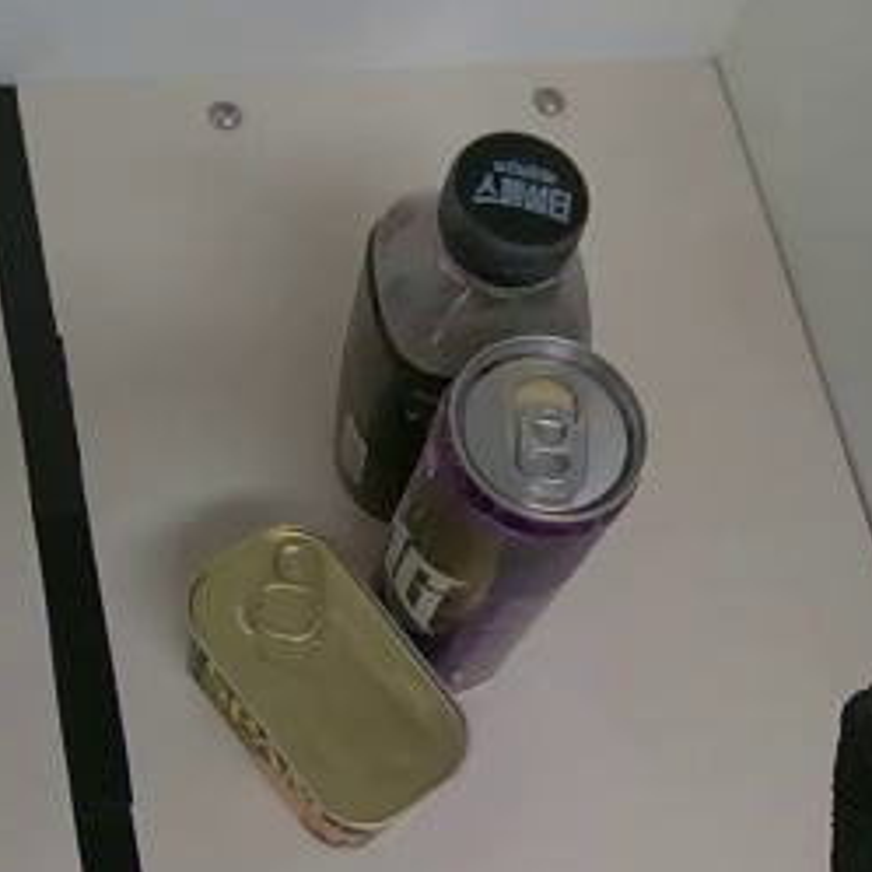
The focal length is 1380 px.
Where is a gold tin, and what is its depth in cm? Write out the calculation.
Pixel: (323, 691)
Edge pixels: (220, 555), (412, 805)
Apparent size = √((412 − 220)² + (805 − 555)²) = 315 px
Real size ≈ 10.1 cm
Depth = focal length × real size / apparent size = 1380 × 10.1 / 315 = 44.2 cm
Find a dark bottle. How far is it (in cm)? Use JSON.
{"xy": [414, 337], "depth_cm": 39.9}
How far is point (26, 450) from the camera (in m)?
0.491
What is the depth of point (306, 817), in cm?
44.9
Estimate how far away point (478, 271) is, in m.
0.378
